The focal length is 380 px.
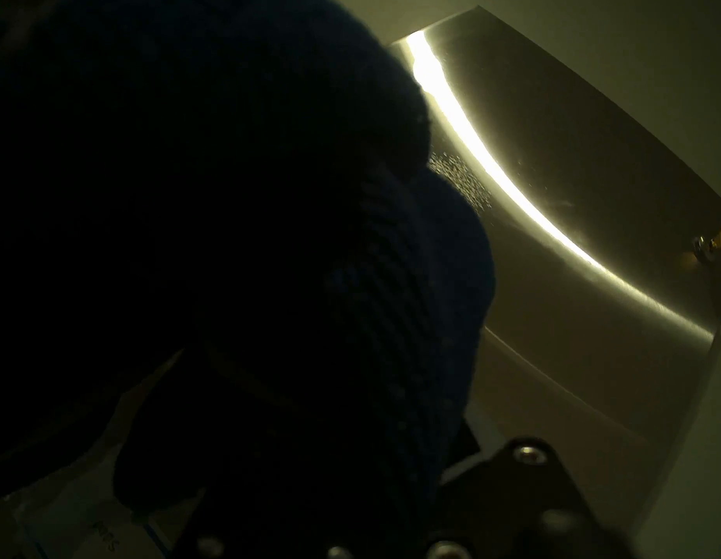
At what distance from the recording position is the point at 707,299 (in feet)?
0.674

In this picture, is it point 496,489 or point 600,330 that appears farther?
point 600,330

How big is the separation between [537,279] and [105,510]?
0.758 ft

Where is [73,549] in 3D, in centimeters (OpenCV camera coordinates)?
(-12.0, 11.2, 13.1)

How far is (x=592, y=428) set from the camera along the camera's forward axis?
0.170 meters

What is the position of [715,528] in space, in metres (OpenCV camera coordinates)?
(0.250, 0.181, 0.197)

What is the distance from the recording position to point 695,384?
0.598ft

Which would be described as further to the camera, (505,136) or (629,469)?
(505,136)

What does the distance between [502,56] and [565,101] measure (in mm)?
62

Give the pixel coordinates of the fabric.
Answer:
(223, 212)

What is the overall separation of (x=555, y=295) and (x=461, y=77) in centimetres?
17.2

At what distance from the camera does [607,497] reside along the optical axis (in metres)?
0.157

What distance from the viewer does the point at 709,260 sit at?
0.218m

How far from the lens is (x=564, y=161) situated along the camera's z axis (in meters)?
0.238

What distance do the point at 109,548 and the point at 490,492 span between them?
0.160 meters

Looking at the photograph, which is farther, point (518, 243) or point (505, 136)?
point (505, 136)

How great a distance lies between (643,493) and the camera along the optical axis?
0.518ft

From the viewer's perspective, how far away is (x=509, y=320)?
188 mm
